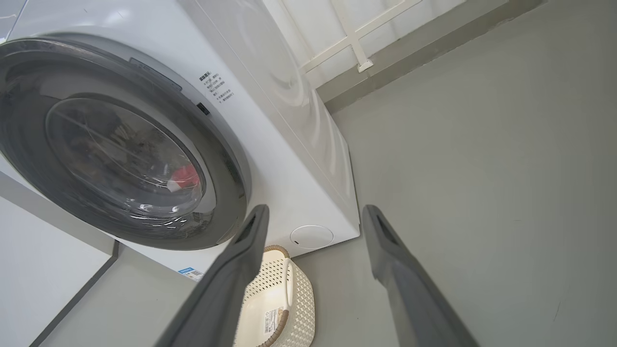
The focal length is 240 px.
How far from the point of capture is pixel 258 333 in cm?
56.9

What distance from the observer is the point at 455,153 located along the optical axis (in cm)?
59.0

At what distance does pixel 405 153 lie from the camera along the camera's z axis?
2.263 feet

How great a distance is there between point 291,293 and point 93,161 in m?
0.506

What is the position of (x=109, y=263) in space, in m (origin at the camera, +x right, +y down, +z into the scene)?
(-1.299, 0.613, 1.532)

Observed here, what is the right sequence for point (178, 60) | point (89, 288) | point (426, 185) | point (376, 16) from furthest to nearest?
point (89, 288), point (376, 16), point (426, 185), point (178, 60)

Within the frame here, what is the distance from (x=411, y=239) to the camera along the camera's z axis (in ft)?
1.667

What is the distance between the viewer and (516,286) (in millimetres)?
356

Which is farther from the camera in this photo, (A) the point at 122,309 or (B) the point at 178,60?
(A) the point at 122,309

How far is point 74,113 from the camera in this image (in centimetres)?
37.9

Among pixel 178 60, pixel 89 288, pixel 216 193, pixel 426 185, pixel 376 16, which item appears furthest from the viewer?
pixel 89 288

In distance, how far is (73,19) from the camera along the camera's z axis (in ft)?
0.950

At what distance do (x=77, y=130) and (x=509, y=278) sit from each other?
0.792 m

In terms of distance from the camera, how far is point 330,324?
48.4cm

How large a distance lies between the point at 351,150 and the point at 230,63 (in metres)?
0.582

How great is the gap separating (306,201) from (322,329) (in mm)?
269

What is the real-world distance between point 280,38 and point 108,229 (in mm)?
627

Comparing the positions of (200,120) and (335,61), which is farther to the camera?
(335,61)

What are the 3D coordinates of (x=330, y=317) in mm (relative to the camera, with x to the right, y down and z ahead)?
(52, 310, 495)

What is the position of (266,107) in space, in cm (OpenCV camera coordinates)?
(-6.3, -10.4, 38.5)

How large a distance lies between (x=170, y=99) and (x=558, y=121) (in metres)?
0.748

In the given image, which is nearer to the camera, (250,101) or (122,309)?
(250,101)

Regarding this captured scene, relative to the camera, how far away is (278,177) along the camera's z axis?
0.452m
